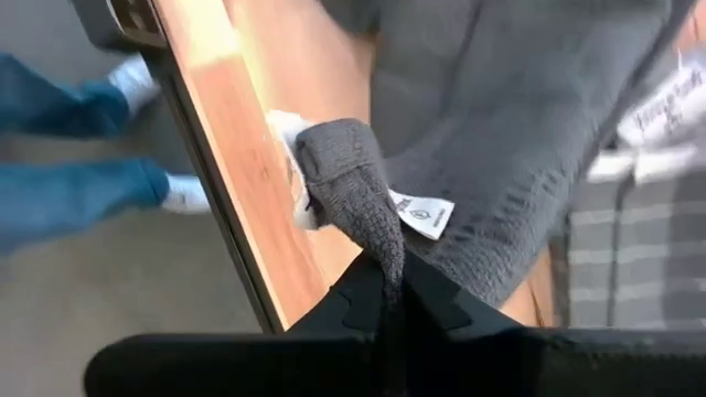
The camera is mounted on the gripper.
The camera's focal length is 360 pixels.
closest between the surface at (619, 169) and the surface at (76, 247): the surface at (619, 169)
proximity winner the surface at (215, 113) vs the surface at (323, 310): the surface at (323, 310)
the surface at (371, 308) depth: 65 mm
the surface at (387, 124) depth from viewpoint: 258 mm
